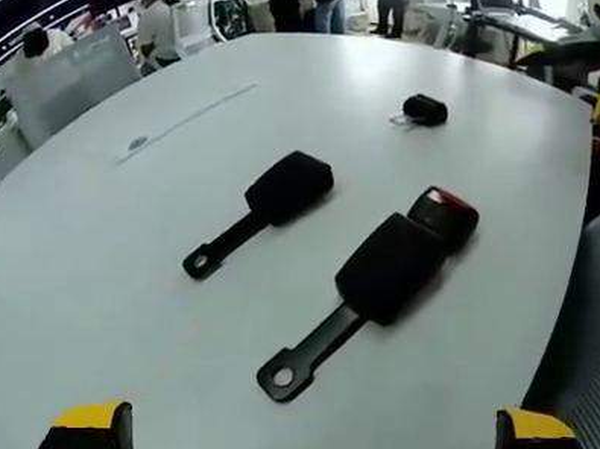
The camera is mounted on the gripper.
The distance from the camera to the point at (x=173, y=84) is 26 inches.
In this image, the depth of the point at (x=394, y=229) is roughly 9 inches.
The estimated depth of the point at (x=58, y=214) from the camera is 15 inches.
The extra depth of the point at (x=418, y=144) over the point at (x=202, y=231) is 2 inches.
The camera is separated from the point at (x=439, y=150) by 13 inches.
